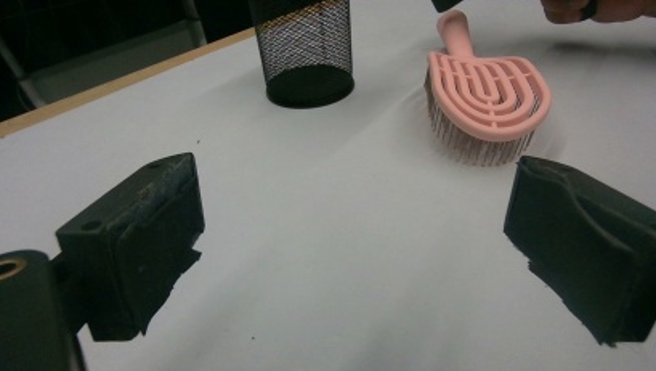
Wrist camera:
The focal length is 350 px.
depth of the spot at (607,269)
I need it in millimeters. 64 mm from the camera.
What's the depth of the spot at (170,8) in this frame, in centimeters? 163 cm.
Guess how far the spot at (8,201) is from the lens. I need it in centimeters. 23 cm or so.
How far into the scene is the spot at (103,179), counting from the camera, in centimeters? The spot at (103,179) sits about 24 cm away.
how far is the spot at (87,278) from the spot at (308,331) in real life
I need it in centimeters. Approximately 10 cm.
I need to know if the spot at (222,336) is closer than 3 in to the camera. No.
